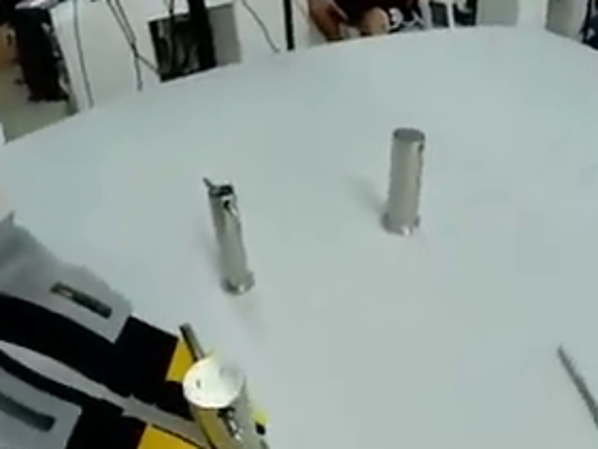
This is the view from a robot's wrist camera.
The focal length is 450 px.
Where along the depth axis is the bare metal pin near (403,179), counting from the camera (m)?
About 0.26 m
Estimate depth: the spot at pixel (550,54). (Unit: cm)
About 69 cm
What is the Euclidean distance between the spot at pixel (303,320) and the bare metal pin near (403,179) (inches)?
About 4 in
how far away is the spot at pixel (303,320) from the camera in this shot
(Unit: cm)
About 23 cm
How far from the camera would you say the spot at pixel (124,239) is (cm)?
About 30 cm
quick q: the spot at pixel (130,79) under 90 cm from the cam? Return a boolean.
False
